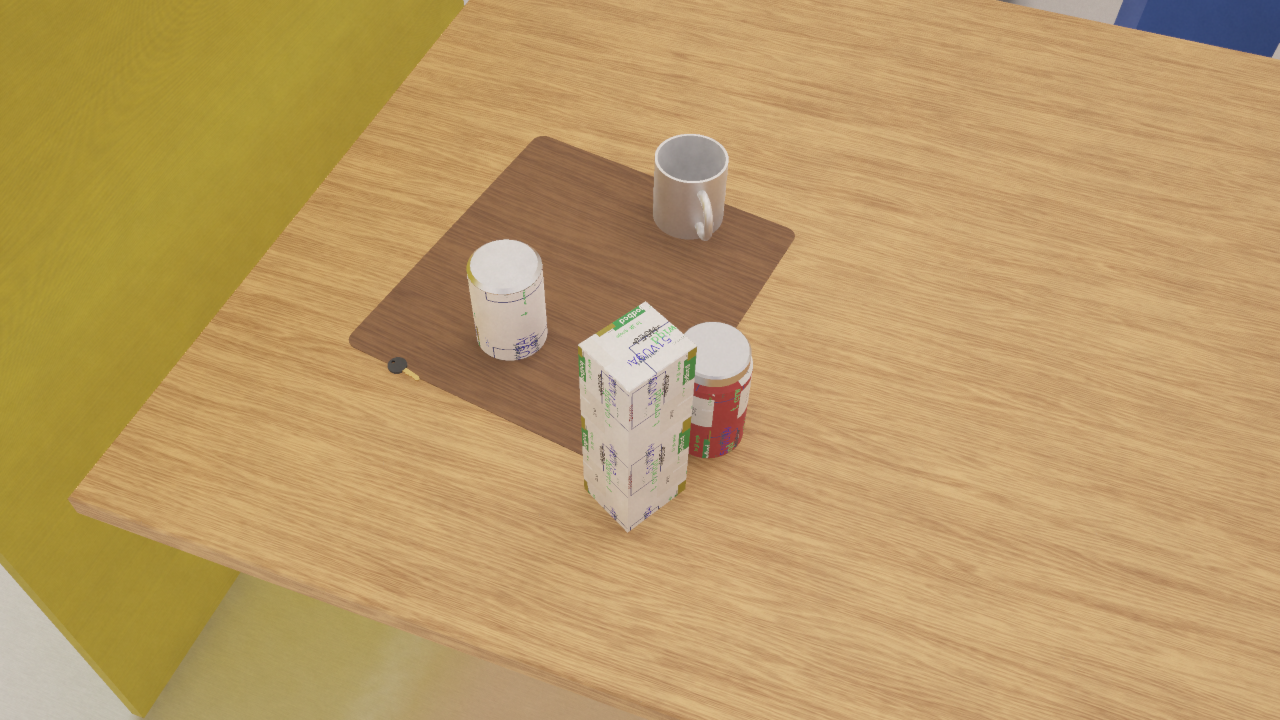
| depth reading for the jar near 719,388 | 101 cm |
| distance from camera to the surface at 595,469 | 102 cm |
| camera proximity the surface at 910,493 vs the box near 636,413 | The box near 636,413 |
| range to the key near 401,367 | 116 cm |
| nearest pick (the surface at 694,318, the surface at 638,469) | The surface at 638,469 |
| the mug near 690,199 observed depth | 123 cm |
